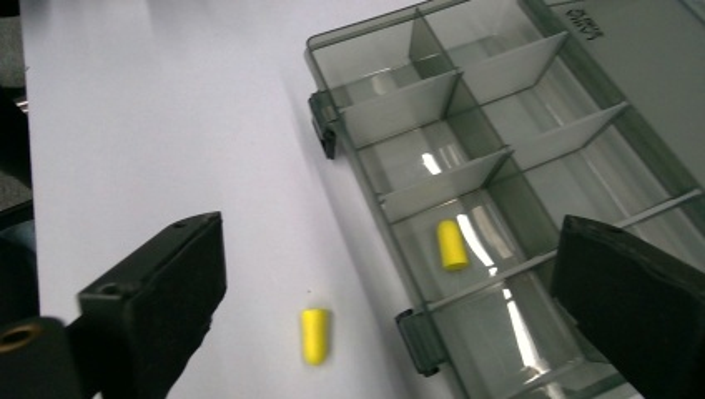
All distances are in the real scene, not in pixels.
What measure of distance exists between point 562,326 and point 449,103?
124 mm

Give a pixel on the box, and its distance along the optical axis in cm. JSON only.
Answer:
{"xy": [416, 155], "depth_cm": 20.6}

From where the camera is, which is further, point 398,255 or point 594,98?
point 594,98

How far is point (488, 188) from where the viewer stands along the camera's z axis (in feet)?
0.628

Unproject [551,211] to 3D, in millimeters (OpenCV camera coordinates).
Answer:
(106, 6, 191)

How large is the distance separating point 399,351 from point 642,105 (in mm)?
198

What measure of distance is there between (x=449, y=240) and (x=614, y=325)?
0.334 ft

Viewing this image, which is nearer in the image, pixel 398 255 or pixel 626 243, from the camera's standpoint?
pixel 626 243

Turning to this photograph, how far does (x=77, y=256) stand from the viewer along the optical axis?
0.634 feet

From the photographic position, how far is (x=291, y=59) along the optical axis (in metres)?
0.236

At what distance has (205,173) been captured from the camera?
0.208 metres

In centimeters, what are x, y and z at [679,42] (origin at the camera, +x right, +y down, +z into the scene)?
(20.5, -9.9, 22.4)

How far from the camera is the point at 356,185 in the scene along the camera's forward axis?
0.659 feet

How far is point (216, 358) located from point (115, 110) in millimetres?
166

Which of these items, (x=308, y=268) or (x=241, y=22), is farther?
(x=241, y=22)

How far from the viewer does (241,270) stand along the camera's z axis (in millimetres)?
187

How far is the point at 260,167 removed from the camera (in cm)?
20.8

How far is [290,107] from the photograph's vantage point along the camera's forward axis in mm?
222
